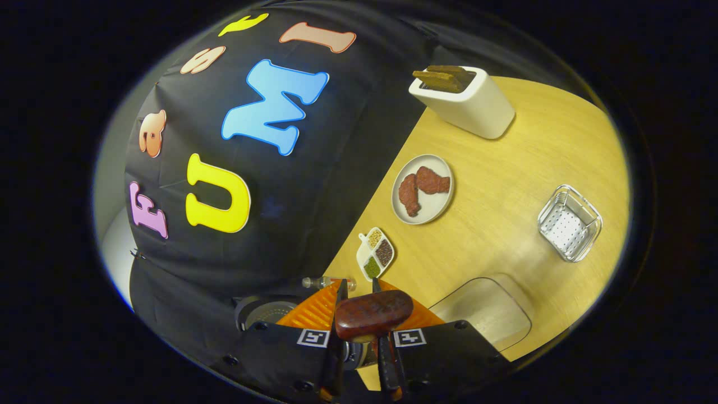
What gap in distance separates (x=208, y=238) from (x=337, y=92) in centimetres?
83.8

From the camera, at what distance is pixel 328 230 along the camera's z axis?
2.370ft

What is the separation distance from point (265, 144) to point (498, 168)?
2.114ft

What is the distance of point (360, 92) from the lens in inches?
19.70

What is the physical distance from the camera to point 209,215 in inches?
20.43

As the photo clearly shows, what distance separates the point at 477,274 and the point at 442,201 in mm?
201

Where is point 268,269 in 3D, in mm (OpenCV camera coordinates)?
(-415, 328, 716)

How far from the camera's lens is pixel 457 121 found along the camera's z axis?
12.44 inches

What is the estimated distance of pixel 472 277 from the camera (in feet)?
0.890

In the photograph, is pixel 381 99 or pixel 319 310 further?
pixel 381 99

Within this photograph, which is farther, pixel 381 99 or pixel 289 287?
pixel 289 287

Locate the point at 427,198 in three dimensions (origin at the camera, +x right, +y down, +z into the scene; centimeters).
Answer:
(17.2, -2.2, 42.7)

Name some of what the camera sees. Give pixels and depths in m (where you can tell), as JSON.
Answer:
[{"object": "white chopstick holder", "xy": [462, 101], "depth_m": 0.208}, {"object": "metal basket", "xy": [570, 223]}, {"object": "wooden table", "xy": [505, 163], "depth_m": 0.262}, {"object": "clear container", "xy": [482, 315]}]

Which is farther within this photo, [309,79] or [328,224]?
[328,224]

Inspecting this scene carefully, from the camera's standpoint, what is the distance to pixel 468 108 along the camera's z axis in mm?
213

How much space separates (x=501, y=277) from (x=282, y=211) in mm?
684

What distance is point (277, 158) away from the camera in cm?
53.4

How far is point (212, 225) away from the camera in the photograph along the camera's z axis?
1.775ft
